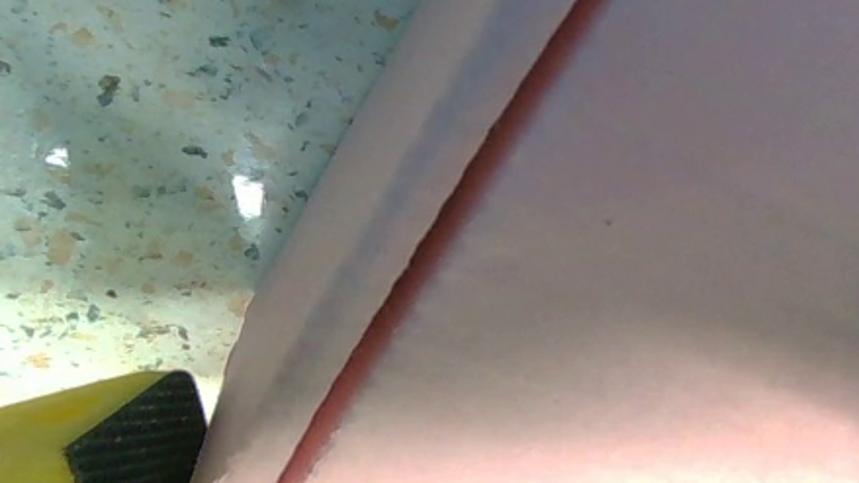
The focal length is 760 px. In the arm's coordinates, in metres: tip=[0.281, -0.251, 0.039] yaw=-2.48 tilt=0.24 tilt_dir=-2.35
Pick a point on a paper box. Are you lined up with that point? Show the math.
Paper box: at (764, 108)
Going straight down, the gripper lands at: (550, 415)
Offset right in the image ~ 0.021 m
Offset up in the image ~ 0.041 m
Image right, in the arm's axes = (cos(yaw), sin(yaw)) = (cos(-2.48), sin(-2.48)) = (-0.789, -0.614)
Image up, in the arm's axes = (-sin(yaw), cos(yaw)) = (0.614, -0.789)
Move = offset right * image right + offset up * image up = 0.021 * (-0.789, -0.614) + 0.041 * (0.614, -0.789) = (0.009, -0.045) m
New position = tip + move = (0.281, -0.251) + (0.009, -0.045) = (0.290, -0.296) m
Length of the move = sqrt(0.009**2 + (-0.045)**2) = 0.046 m
Lined up (within 0.02 m)? 0.046 >= 0.02, so no
